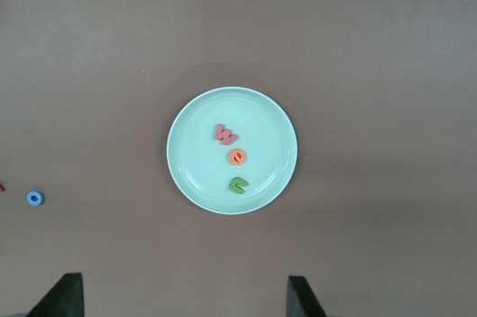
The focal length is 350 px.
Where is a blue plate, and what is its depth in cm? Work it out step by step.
Location: (202, 169)
Edge pixels: (167, 150), (297, 150)
Span in pixels = 297 - 167 = 130 px
True span ~ 19.8 cm
Depth = focal length * true span / span in pixels = 350 * 19.8 / 130 = 53.3 cm
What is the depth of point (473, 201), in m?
0.557
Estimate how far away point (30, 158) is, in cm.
56.7
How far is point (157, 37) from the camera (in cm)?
52.0
